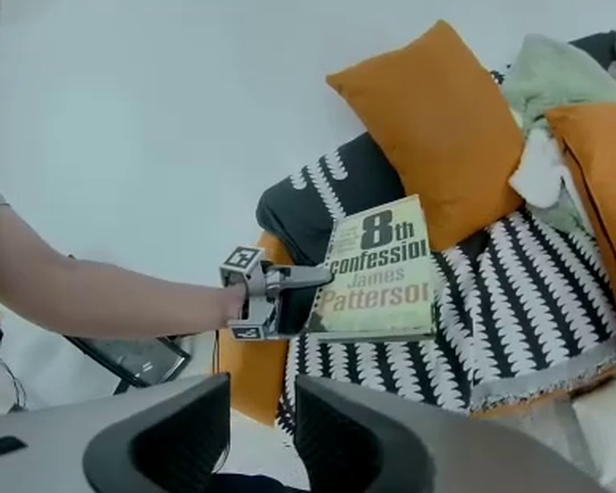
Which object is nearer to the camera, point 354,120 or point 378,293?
point 378,293

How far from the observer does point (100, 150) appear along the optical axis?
1.700ft

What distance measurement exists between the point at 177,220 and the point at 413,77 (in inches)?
28.60

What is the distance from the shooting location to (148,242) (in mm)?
744

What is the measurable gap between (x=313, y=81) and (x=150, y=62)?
0.393 meters

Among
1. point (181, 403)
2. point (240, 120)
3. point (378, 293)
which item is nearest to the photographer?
point (181, 403)

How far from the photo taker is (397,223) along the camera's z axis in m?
0.401

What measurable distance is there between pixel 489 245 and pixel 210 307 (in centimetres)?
44.5

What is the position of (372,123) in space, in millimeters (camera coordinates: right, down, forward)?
(113, -209, 391)

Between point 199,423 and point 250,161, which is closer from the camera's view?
point 199,423

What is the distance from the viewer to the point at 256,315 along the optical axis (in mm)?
343

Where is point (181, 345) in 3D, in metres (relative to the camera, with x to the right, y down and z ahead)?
(-0.792, 0.631, 1.312)

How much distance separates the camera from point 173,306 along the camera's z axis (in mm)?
302

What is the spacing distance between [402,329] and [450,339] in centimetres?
9.3

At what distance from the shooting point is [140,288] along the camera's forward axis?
0.898ft

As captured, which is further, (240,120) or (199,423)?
(240,120)

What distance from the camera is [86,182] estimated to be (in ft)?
1.843

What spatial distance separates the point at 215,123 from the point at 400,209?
480mm

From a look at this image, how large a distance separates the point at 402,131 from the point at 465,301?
287mm

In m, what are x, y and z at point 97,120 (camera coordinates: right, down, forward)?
(-0.553, -0.362, 0.468)

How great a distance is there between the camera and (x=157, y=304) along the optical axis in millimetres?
286

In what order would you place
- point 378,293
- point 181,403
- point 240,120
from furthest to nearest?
1. point 240,120
2. point 378,293
3. point 181,403

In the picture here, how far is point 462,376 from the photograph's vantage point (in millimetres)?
272
